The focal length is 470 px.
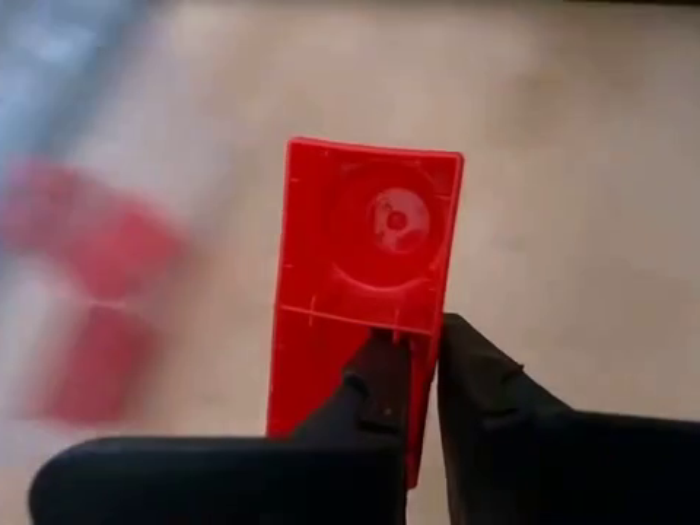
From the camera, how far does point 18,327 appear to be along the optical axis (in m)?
0.314

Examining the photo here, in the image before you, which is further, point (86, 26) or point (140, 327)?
point (86, 26)

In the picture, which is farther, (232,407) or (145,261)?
(145,261)

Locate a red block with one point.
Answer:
(360, 248)

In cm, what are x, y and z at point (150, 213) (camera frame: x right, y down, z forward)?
(-13.9, -3.4, 33.1)

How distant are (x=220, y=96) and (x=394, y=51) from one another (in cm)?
13.7

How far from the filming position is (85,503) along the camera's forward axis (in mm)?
37

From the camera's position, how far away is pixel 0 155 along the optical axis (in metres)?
0.387

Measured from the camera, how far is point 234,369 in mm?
272

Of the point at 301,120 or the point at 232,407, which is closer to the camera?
the point at 232,407

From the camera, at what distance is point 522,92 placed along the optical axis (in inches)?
12.29

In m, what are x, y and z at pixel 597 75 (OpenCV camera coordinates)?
(0.162, -0.123, 0.306)

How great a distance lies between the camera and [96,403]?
249 millimetres

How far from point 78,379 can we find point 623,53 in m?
0.381

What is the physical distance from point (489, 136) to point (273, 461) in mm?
300

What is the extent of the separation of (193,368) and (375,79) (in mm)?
234

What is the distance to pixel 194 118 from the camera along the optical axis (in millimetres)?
364

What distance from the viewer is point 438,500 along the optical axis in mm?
223
